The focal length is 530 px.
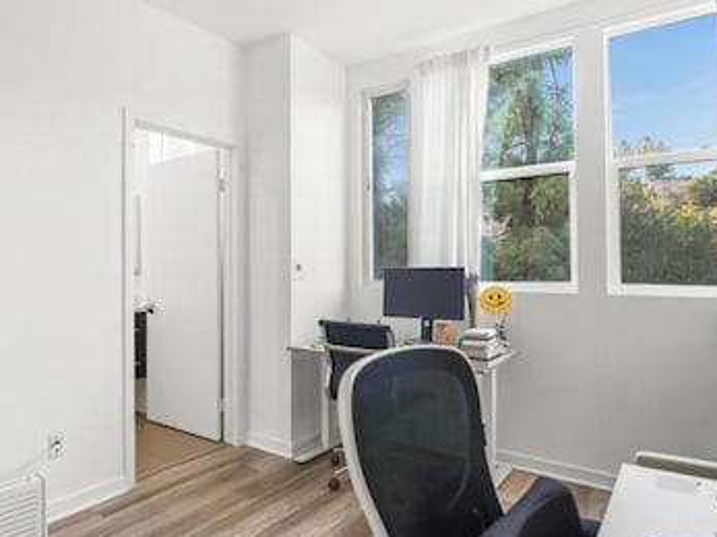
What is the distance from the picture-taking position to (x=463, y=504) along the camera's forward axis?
1.19m

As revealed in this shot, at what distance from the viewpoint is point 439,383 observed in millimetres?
1240

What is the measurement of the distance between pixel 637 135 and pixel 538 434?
1.89 metres

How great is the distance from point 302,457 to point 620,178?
2634mm

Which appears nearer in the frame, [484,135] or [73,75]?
[73,75]

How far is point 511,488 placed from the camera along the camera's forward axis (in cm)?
327

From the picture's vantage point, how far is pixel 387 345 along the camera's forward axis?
310cm

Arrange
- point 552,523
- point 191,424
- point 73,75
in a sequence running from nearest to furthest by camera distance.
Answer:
1. point 552,523
2. point 73,75
3. point 191,424

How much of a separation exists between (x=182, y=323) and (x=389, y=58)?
2535 millimetres

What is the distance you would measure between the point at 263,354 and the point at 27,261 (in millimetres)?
1729

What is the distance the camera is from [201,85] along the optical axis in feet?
11.5

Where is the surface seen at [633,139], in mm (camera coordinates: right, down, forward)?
(1555, -740, 3430)

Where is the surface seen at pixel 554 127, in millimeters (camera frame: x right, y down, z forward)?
(1190, -879, 3633)

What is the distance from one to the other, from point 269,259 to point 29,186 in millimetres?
1640

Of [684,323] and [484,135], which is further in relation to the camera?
[484,135]

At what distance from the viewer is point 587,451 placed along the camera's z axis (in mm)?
3389

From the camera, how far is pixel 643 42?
11.3 feet

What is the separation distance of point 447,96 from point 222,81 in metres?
1.55

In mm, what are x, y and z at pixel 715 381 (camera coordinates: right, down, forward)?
(1836, 607, 3097)

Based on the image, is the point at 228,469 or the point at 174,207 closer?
the point at 228,469

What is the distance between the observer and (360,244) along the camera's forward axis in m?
4.21

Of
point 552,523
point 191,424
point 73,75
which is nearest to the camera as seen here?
point 552,523

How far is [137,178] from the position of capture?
15.1 feet
